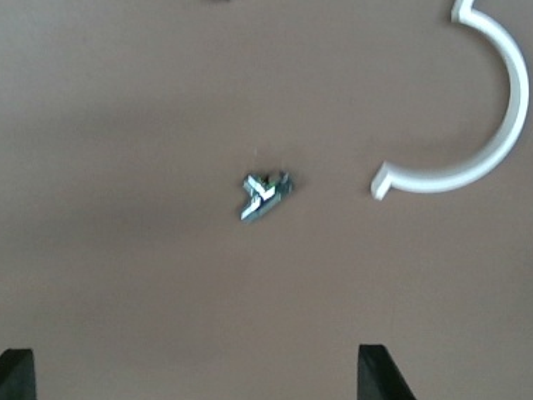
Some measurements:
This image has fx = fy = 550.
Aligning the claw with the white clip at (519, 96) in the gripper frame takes 253 mm right and 84 mm up.
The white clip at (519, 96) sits 407 mm from the gripper's fingertips.
